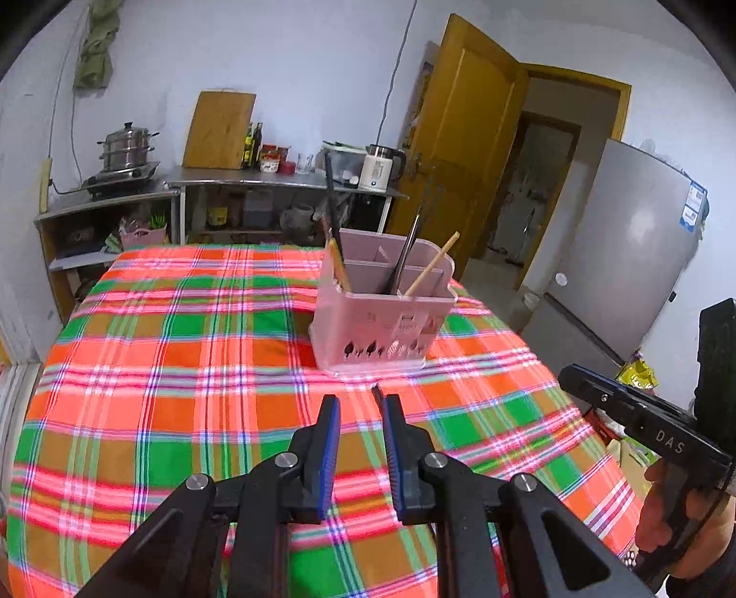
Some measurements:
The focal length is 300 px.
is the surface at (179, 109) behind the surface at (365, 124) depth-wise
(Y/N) N
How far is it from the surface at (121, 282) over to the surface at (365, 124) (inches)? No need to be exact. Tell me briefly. Between the surface at (121, 282) and the surface at (365, 124), the distance is 67 inches.
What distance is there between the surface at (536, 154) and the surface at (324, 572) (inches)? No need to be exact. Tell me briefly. Taking depth into account, the surface at (536, 154) and the surface at (324, 572) are 165 inches apart.
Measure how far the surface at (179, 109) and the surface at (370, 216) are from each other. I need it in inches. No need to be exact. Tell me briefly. The estimated distance from the surface at (370, 216) to the surface at (179, 109) is 51 inches.
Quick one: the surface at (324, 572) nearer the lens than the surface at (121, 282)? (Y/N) Y
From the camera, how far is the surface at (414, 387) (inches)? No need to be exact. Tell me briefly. The surface at (414, 387) lies at roughly 14 inches from the camera.
